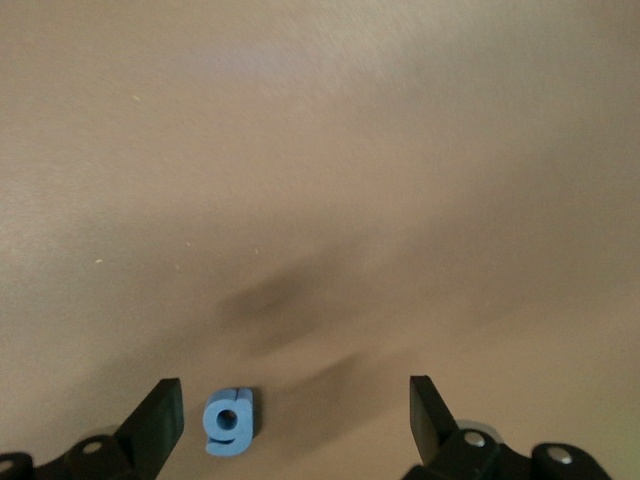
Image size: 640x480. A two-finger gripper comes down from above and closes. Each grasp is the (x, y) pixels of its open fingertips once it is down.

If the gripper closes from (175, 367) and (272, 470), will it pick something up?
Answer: Yes

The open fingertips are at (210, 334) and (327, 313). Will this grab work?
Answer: No

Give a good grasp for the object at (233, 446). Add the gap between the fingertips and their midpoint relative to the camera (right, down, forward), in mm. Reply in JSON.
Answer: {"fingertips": [[185, 423], [275, 417]], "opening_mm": 44, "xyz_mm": [-46, 89, 192]}

